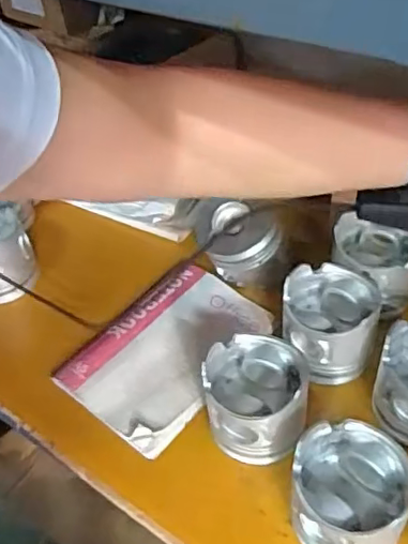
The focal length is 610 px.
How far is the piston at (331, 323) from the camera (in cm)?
60.2
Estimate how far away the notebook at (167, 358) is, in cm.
64.5
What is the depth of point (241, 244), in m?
0.643
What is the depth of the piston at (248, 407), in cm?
55.1
